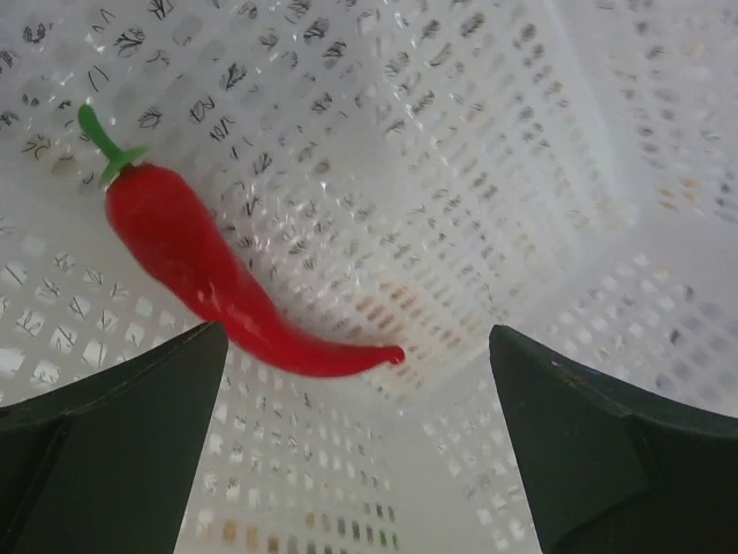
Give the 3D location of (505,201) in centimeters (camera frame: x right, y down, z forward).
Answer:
(7.5, -4.1, 23.3)

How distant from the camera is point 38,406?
0.262 ft

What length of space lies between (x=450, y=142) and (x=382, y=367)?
0.128m

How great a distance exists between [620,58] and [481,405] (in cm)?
18.5

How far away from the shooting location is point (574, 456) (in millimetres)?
91

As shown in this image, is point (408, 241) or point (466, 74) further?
point (408, 241)

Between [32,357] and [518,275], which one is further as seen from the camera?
[518,275]

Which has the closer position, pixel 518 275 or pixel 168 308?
pixel 168 308

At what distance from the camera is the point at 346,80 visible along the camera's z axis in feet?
0.582

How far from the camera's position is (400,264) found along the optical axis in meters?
0.232

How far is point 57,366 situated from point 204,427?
0.065 m

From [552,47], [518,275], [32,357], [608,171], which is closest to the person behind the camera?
[32,357]

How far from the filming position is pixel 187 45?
6.01 inches

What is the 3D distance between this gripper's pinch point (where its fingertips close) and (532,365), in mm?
57

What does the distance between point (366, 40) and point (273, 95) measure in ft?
0.135

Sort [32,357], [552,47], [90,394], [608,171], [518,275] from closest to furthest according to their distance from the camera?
[90,394] → [32,357] → [552,47] → [608,171] → [518,275]

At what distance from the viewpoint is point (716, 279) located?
212 millimetres

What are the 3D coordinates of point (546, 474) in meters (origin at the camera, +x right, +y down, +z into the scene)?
(0.044, 0.045, 0.105)

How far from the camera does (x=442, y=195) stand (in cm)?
22.0

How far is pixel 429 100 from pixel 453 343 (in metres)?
0.142

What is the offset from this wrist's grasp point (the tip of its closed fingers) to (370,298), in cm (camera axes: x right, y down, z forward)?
(0.7, -0.9, 8.6)

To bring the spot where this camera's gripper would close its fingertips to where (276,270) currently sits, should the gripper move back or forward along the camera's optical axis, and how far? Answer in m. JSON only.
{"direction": "forward", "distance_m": 0.059}

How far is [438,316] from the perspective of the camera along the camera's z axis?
10.17 inches

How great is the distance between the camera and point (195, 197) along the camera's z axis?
16.4 centimetres

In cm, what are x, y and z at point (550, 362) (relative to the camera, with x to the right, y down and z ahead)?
(4.5, 1.9, 10.6)

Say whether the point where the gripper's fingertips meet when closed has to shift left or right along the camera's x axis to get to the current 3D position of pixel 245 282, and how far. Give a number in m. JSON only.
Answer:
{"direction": "left", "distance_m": 0.044}

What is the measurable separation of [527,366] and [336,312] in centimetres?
12.8
